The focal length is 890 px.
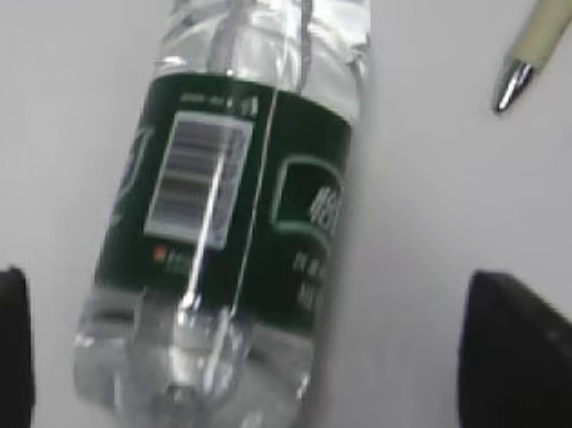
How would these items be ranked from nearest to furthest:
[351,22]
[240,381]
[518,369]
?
[518,369]
[240,381]
[351,22]

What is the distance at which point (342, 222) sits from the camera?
0.884 ft

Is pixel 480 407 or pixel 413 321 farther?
pixel 413 321

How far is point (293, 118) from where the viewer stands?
0.221m

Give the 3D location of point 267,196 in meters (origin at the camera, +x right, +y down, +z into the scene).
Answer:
(-0.004, -0.004, 0.216)

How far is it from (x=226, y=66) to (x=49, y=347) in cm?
9.8

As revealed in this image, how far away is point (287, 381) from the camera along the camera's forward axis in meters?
0.222

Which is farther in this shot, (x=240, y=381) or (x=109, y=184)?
(x=109, y=184)

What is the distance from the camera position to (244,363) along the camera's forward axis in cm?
21.2

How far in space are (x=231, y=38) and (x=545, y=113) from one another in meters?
0.109

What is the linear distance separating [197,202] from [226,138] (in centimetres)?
1.7

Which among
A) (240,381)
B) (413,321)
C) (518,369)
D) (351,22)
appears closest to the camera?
(518,369)

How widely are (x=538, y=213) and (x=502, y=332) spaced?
0.574 feet

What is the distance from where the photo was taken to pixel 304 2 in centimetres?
23.1

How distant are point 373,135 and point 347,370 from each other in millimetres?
70

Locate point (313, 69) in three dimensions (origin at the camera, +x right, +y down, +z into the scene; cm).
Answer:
(0.7, -3.7, 22.8)

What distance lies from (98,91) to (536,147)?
13.5cm

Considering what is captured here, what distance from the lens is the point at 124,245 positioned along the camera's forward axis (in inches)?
8.54

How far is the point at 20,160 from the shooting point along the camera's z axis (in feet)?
0.875

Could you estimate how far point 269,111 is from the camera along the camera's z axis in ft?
0.717

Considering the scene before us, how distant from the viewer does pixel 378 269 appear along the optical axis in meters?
0.268

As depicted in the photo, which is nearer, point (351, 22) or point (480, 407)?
point (480, 407)

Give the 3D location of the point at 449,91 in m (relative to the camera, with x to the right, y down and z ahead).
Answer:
(0.051, -0.038, 0.279)
